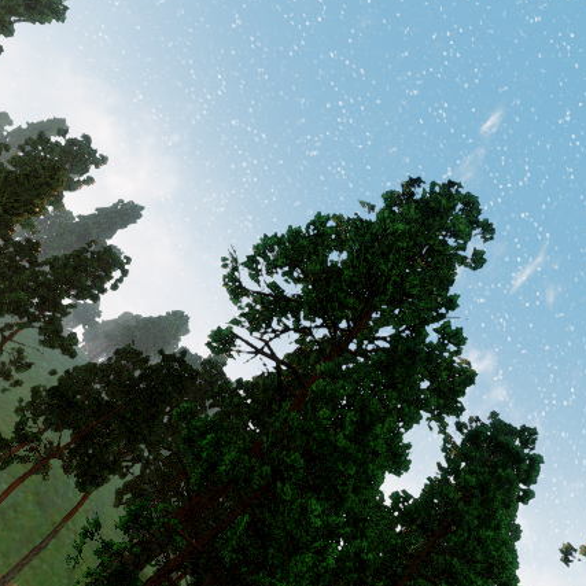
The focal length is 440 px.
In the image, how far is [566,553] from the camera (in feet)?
140

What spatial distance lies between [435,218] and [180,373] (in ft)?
86.0

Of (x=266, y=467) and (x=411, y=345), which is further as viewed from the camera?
(x=411, y=345)

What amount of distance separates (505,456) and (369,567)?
12157 millimetres

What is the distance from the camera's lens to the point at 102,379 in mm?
52126

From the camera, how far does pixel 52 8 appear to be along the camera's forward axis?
272ft

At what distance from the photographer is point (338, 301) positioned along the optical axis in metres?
31.4

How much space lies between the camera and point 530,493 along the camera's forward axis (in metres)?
21.8

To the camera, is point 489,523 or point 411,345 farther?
point 411,345

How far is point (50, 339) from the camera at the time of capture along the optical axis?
2010 inches

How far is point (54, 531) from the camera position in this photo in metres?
42.9

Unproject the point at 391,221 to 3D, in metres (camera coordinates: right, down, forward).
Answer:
(6.05, -4.09, 26.40)

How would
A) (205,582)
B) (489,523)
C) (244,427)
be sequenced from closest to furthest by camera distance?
(489,523), (205,582), (244,427)

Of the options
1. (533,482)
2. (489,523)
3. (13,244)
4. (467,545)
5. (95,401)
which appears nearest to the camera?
(467,545)

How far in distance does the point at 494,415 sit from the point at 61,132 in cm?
7171

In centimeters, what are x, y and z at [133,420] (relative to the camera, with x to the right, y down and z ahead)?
(-1339, 1119, 3814)

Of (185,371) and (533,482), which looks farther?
(185,371)

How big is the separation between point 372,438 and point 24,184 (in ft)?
181

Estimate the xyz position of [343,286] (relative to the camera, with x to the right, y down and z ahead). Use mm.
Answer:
(3418, -263, 28298)

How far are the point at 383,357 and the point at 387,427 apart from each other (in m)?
4.61

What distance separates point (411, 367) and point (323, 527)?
10623mm

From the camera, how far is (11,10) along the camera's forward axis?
7907 cm

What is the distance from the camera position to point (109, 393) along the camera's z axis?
49.1 metres
